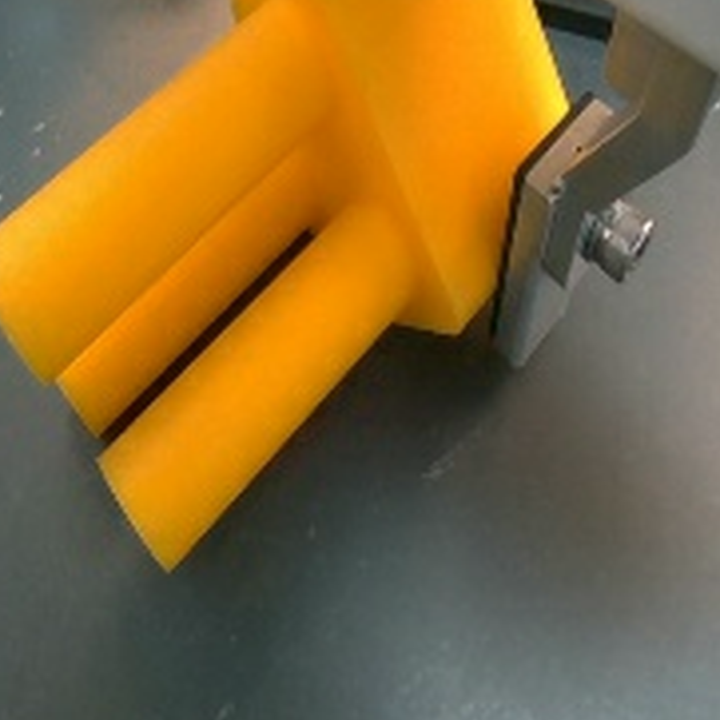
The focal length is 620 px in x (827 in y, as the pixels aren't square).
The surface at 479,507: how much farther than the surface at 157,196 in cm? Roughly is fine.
Around 2 cm deeper.
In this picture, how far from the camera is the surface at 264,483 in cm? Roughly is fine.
Maybe 13 cm.
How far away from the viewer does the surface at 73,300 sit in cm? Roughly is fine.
I'd say 10 cm.
